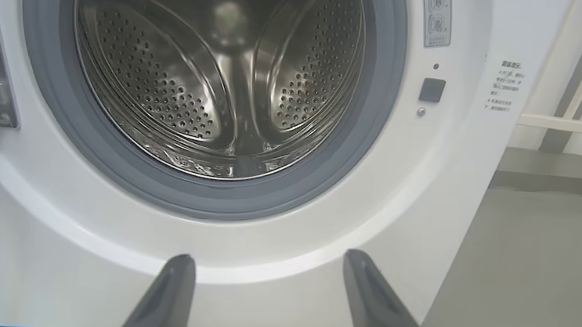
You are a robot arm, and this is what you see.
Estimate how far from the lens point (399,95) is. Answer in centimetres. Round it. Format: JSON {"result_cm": 39}
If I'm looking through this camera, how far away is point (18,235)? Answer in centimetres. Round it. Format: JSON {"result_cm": 38}
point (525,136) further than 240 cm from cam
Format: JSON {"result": false}
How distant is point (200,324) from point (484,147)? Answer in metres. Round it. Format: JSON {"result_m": 0.39}
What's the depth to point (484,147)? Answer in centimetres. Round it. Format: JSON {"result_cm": 41}
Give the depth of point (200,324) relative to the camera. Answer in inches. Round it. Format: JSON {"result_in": 18}
